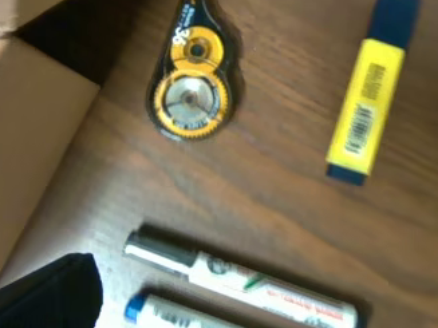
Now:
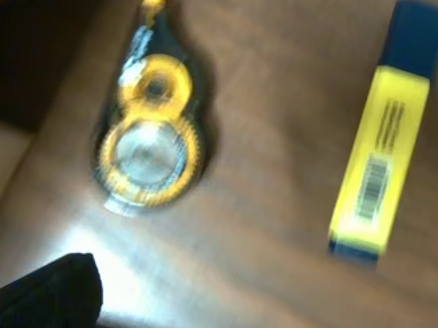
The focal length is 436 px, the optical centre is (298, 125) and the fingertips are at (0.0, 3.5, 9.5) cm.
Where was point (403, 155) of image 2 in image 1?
[384, 105]
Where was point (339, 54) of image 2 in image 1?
[336, 28]
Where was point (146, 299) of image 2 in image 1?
[187, 209]
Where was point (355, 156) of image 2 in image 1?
[346, 105]
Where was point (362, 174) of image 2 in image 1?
[351, 118]
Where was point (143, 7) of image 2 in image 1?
out of view
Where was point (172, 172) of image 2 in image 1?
[207, 114]
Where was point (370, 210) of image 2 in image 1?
[358, 144]
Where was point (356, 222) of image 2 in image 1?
[348, 152]
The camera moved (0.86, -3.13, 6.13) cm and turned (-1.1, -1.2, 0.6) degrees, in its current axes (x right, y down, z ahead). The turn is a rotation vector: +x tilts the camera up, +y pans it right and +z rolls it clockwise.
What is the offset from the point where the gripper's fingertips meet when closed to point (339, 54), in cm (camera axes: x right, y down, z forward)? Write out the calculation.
Match in image 1: (336, 28)
Lens distortion: small
Corrected for the turn = (336, 28) rotated by (1.1, 1.2, -0.6) degrees = (344, 19)
Disparity in y = 19 - 54 = -35 px
Pixels from centre = 19 - 125 = -106 px
Depth = (focal length × move down - pixels from centre × move ahead) / disparity = (436 × (-3.13) - (-106) × 6.13) / (-35) = (-1364.68 - (-649.78)) / (-35) = -714.9 / (-35) = 20.4 cm
Right of the camera = (x - centre x) × depth / focal length = (339 - 298) × 20.4 / 436 = 1.9 cm
Down from the camera = (y - centre y) × depth / focal length = (54 - 125) × 20.4 / 436 = -3.3 cm
Offset = (right, down, depth) - fingertips = (1.9, -3.3, 20.4) - (0.0, 3.5, 9.5) = (1.9, -6.8, 10.9) cm
Between the fingers? no
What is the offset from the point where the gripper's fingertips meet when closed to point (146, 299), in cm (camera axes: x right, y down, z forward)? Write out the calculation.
Match in image 1: (187, 209)
Lens distortion: small
Corrected for the turn = (187, 209) rotated by (1.1, 1.2, -0.6) degrees = (198, 201)
Disparity in y = 201 - 299 = -98 px
Pixels from centre = 201 - 125 = 76 px
Depth = (focal length × move down - pixels from centre × move ahead) / disparity = (436 × (-3.13) - 76 × 6.13) / (-98) = (-1364.68 - 465.88) / (-98) = -1830.56 / (-98) = 18.7 cm
Right of the camera = (x - centre x) × depth / focal length = (146 - 298) × 18.7 / 436 = -6.5 cm
Down from the camera = (y - centre y) × depth / focal length = (299 - 125) × 18.7 / 436 = 7.5 cm
Offset = (right, down, depth) - fingertips = (-6.5, 7.5, 18.7) - (0.0, 3.5, 9.5) = (-6.5, 4.0, 9.2) cm
Between the fingers? no
